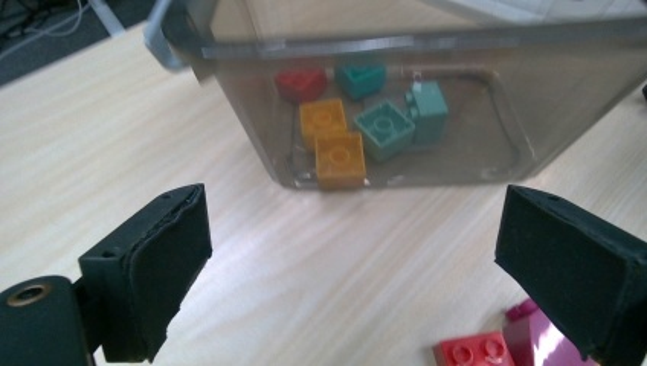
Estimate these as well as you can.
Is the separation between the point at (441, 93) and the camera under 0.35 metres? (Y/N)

Y

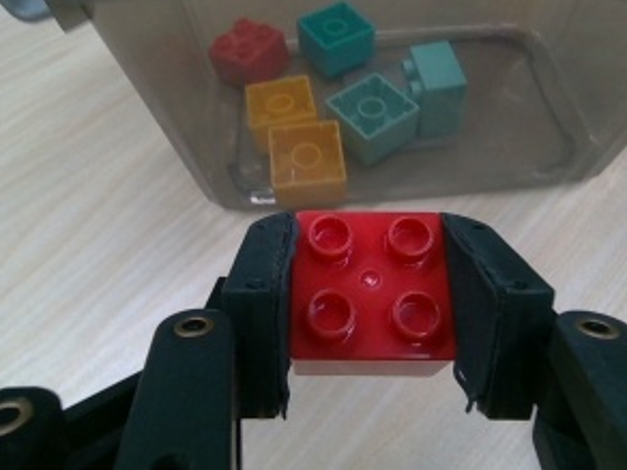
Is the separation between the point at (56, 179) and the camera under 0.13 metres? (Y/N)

N

